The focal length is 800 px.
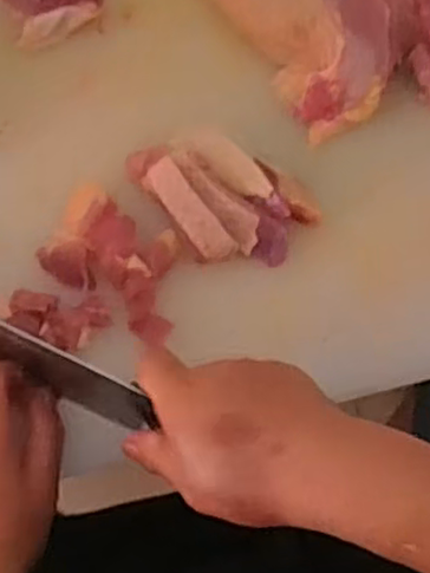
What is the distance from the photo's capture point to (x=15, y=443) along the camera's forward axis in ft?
1.515

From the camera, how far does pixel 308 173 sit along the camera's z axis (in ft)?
1.831

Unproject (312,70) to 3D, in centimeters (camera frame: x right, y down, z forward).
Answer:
(6.6, -14.7, 53.8)

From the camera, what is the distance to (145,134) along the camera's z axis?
21.83 inches

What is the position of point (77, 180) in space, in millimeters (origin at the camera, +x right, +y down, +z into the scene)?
(-94, -73, 544)

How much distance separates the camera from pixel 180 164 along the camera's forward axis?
1.724ft

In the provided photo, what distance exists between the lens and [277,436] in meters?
0.385

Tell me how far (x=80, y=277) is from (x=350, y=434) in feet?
0.702

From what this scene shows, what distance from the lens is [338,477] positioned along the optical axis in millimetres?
369

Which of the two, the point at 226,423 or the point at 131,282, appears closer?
the point at 226,423

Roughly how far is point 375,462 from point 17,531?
0.677 feet

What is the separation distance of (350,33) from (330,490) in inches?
11.97

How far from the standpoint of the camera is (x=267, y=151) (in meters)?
0.555

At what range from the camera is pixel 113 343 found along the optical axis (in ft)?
1.665

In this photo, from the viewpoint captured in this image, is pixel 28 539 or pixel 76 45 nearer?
pixel 28 539

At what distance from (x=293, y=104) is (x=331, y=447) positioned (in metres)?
0.264

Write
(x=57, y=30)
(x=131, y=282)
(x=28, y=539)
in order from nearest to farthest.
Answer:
(x=28, y=539) < (x=131, y=282) < (x=57, y=30)

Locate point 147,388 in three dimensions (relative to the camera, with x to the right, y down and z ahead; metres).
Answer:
(-0.037, 0.056, 0.438)

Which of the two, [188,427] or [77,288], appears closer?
[188,427]

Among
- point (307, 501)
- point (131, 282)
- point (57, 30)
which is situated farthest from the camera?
point (57, 30)

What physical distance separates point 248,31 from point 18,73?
16.4 cm

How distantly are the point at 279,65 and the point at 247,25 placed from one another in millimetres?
36

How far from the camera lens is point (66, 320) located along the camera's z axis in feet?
1.654
